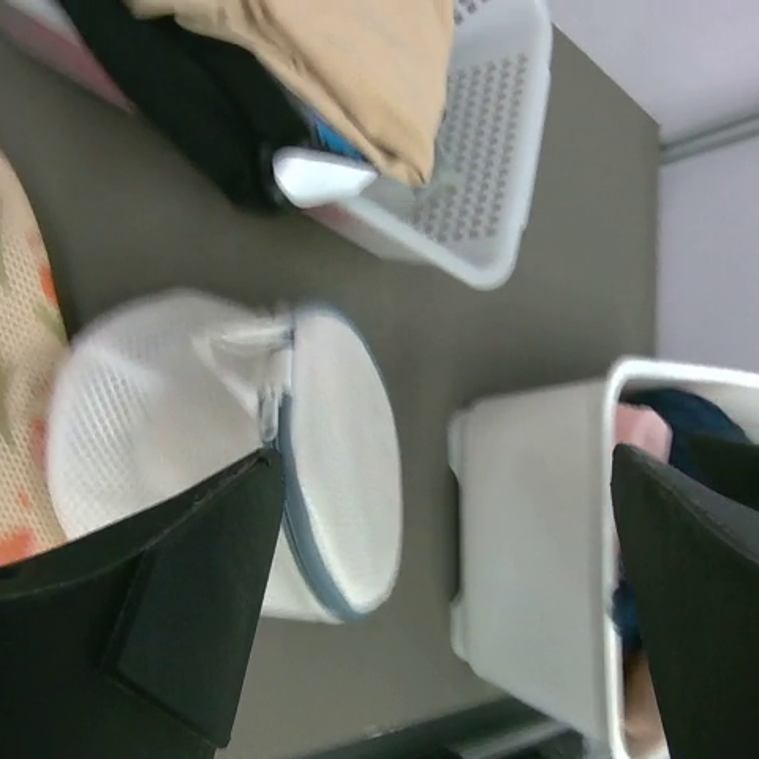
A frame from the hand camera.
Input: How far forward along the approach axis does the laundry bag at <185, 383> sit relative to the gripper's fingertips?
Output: I'd say 11.0 cm.
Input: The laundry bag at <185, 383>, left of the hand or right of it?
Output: Pretty sure it's left.
